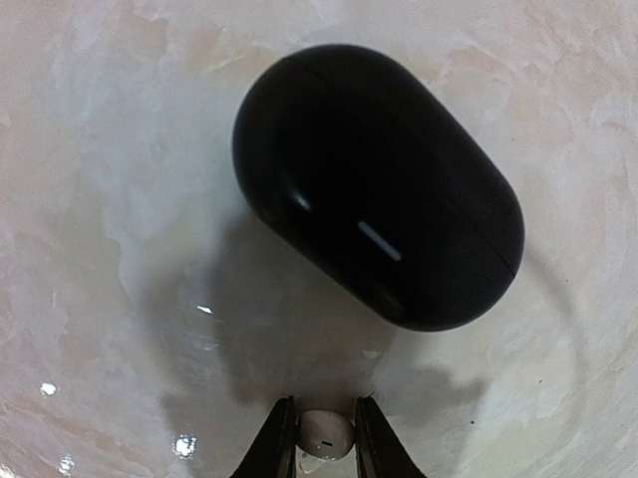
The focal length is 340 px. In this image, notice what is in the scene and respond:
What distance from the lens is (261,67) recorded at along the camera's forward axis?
68mm

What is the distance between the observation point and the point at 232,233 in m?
0.08

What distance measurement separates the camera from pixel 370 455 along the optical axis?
0.07 m

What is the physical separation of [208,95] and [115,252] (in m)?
0.05

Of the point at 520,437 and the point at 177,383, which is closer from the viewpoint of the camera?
the point at 177,383

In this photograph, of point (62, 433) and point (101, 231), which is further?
point (62, 433)

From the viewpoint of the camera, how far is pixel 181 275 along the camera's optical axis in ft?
0.26

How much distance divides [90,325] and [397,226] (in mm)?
90

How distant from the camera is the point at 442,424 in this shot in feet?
0.33

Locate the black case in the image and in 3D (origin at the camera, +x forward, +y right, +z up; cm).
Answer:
(379, 183), at (5.3, 0.9, 0.9)

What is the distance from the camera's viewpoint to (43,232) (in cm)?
7.4

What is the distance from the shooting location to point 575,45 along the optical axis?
0.227ft

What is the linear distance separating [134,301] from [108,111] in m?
0.05

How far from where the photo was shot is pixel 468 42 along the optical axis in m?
0.07

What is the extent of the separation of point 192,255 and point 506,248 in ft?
0.23

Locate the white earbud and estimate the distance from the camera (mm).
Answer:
[326,433], 87 mm

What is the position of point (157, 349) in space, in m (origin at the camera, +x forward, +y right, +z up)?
(0.086, -0.047, -0.032)

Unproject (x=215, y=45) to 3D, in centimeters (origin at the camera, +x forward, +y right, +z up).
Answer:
(6.6, -2.4, 4.4)
